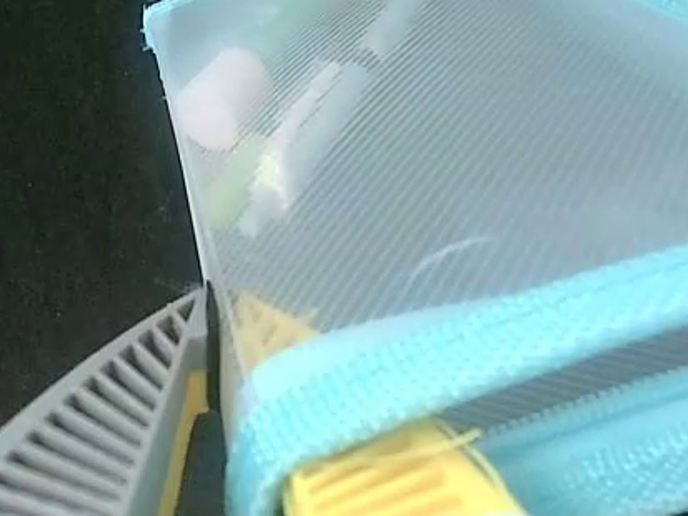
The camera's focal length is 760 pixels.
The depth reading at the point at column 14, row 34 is 26.6 cm.
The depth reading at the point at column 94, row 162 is 26.6 cm.
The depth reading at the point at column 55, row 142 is 26.6 cm.
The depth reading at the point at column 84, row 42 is 26.6 cm.
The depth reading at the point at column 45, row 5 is 26.6 cm.
